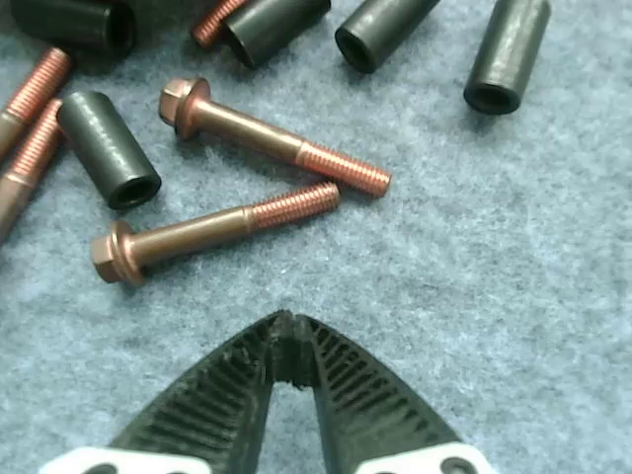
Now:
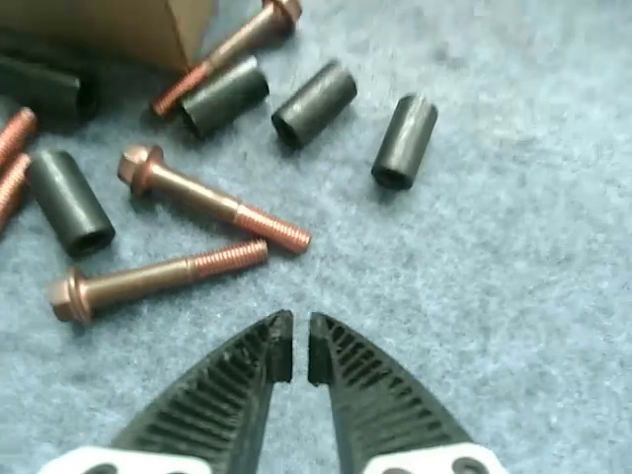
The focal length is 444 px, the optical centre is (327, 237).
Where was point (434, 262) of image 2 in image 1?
[549, 201]
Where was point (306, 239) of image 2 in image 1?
[385, 179]
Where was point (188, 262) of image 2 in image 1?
[245, 211]
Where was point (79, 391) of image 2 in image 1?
[133, 357]
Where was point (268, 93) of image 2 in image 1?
[329, 7]
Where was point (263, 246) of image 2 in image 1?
[332, 190]
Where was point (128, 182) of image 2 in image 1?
[171, 122]
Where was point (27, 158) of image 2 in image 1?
[58, 103]
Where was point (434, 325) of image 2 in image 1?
[550, 278]
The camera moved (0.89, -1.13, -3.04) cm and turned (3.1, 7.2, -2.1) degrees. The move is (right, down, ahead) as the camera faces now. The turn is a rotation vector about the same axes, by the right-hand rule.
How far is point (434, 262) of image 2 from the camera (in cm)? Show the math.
Match in image 1: (549, 201)
Lens distortion: small
With the camera's turn undone = (549, 201) rotated by (-3.1, -7.2, 2.1) degrees = (483, 233)
Disparity in x = 483 − 434 = 49 px
Pixels from centre = 483 − 327 = 156 px
Depth = (focal length × move right − pixels from centre × move ahead) ÷ disparity = (444 × 0.89 − 156 × (-3.04)) ÷ 49 = (395.16 − (-474.24)) ÷ 49 = 869.4 ÷ 49 = 17.7 cm
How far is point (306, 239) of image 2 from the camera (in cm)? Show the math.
Match in image 1: (385, 179)
Lens distortion: small
With the camera's turn undone = (385, 179) rotated by (-3.1, -7.2, 2.1) degrees = (330, 205)
Disparity in y = 205 − 239 = -34 px
Pixels from centre = 205 − 237 = -32 px
Depth = (focal length × move down − pixels from centre × move ahead) ÷ disparity = (444 × (-1.13) − (-32) × (-3.04)) ÷ (-34) = (-501.72 − 97.28) ÷ (-34) = -599 ÷ (-34) = 17.6 cm
